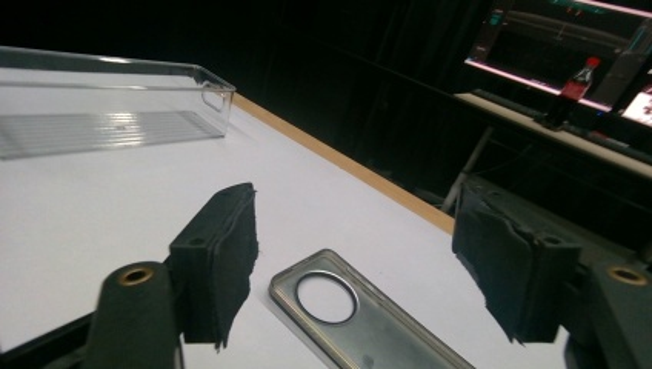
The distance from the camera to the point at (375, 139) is 185.8 cm.
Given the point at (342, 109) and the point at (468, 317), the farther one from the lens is the point at (342, 109).
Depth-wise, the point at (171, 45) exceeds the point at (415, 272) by 92.3 cm.
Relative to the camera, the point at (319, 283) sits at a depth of 29.1 cm.
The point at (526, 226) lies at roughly 7.3 cm from the camera.
